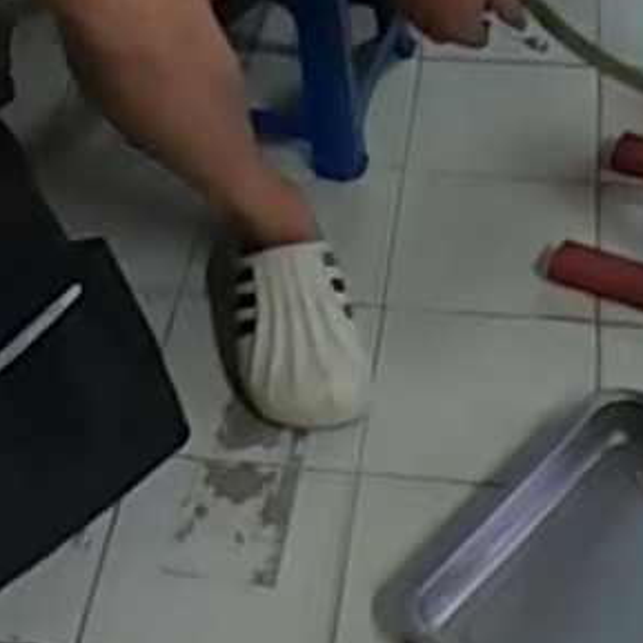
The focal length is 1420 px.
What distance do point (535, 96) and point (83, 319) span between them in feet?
2.120

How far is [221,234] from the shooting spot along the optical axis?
4.229 feet

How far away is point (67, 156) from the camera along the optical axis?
153.2 centimetres

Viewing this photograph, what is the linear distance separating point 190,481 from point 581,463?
0.323 metres

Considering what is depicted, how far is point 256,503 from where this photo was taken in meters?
1.177

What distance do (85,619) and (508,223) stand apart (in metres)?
0.556

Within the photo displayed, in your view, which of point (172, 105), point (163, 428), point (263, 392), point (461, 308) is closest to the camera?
point (172, 105)

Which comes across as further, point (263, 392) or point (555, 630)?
point (263, 392)

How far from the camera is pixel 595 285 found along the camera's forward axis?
4.319 feet

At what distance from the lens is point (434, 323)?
132.4 centimetres

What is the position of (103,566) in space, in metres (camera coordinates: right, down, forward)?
(-0.175, 0.196, 1.144)

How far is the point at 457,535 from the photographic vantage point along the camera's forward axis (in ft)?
3.753

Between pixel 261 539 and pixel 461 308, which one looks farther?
pixel 461 308

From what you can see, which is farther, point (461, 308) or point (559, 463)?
point (461, 308)

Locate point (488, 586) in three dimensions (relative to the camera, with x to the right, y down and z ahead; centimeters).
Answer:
(13.0, 20.6, 112.9)

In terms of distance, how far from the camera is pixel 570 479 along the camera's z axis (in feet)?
3.877

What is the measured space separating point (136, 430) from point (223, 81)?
0.276 m

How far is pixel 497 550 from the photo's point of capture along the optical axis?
1.142m

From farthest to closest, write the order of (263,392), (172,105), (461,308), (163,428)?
(461,308)
(263,392)
(163,428)
(172,105)

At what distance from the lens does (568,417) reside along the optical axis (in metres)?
1.215

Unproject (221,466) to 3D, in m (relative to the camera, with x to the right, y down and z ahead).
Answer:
(-0.085, 0.122, 1.203)

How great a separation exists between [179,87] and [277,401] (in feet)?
1.071

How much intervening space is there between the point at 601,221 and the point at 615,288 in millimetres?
123
